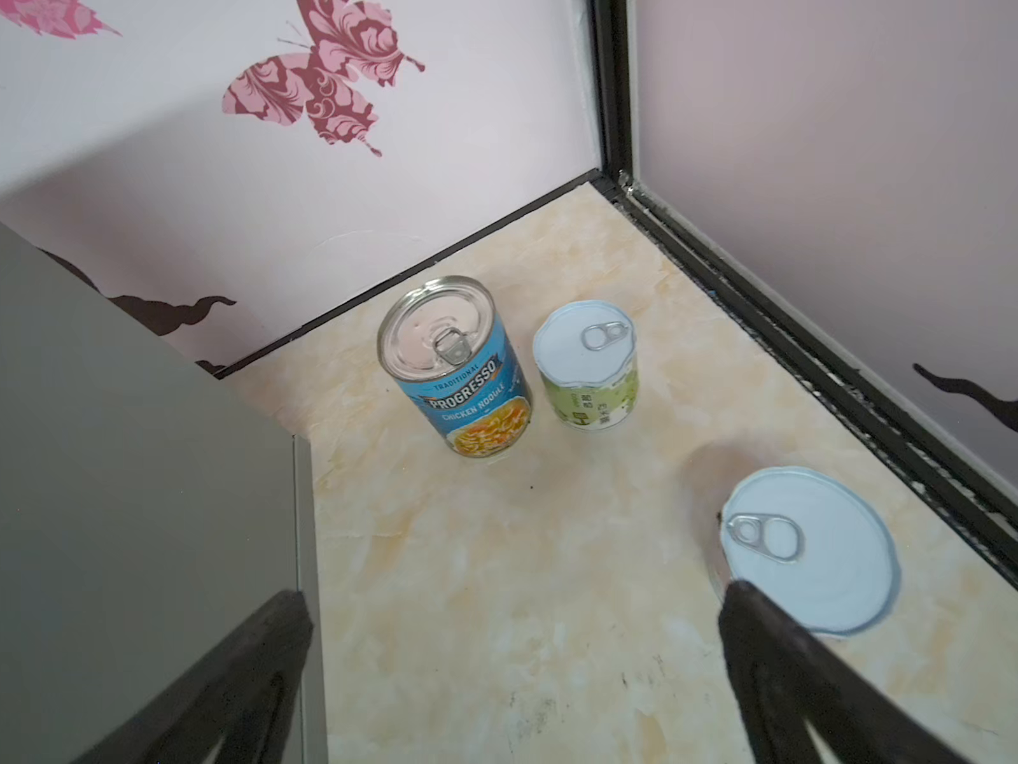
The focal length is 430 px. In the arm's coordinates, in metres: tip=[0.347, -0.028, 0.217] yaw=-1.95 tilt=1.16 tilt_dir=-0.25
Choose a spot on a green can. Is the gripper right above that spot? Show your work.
Green can: pixel (587, 335)
Going straight down, the gripper lands at: (608, 679)
Error right in the picture ≈ 0.019 m, ignoring height (the point only appears left of the landing spot because of the viewpoint)
Error up in the picture ≈ 0.190 m
Picture right, in the arm's axes = (cos(yaw), sin(yaw)) = (cos(-1.95), sin(-1.95)) = (-0.370, -0.929)
Picture up, in the arm's axes = (-sin(yaw), cos(yaw)) = (0.929, -0.370)
Move = error right * picture right + error up * picture up = 0.019 * (-0.370, -0.929) + 0.190 * (0.929, -0.370) = (0.169, -0.088) m
New position = tip + move = (0.347, -0.028) + (0.169, -0.088) = (0.516, -0.116) m
Length of the move = sqrt(0.169^2 + (-0.088)^2) = 0.191 m
Lined up (within 0.02 m)? 0.191 >= 0.02, so no
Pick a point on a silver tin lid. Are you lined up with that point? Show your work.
Silver tin lid: pixel (434, 332)
Going straight down, the gripper lands at: (608, 679)
Error right in the picture ≈ -0.079 m
Error up in the picture ≈ 0.177 m
Picture right, in the arm's axes = (cos(yaw), sin(yaw)) = (cos(-1.95), sin(-1.95)) = (-0.370, -0.929)
Picture up, in the arm's axes = (-sin(yaw), cos(yaw)) = (0.929, -0.370)
Move = error right * picture right + error up * picture up = -0.079 * (-0.370, -0.929) + 0.177 * (0.929, -0.370) = (0.194, 0.008) m
New position = tip + move = (0.347, -0.028) + (0.194, 0.008) = (0.541, -0.020) m
Length of the move = sqrt(0.194^2 + 0.008^2) = 0.194 m
Lined up (within 0.02 m)? 0.194 >= 0.02, so no
